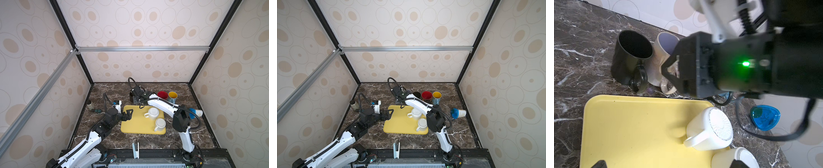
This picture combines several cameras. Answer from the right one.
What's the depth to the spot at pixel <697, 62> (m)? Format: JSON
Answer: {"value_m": 0.143}
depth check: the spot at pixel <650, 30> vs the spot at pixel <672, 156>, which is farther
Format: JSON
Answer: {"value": "spot at pixel <650, 30>"}
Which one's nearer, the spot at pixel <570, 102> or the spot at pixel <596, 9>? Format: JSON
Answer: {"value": "spot at pixel <570, 102>"}
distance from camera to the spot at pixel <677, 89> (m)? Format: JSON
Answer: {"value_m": 0.176}
